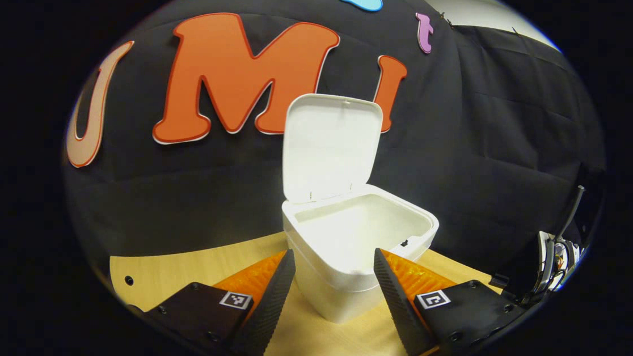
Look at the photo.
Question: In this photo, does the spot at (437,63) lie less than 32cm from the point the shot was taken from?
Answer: no

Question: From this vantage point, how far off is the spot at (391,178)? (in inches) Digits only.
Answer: 26.4

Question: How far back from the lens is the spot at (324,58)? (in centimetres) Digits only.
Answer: 31.0

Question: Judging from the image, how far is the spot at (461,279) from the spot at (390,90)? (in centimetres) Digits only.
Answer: 67.7

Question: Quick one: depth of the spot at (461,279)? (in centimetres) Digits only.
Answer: 31.3

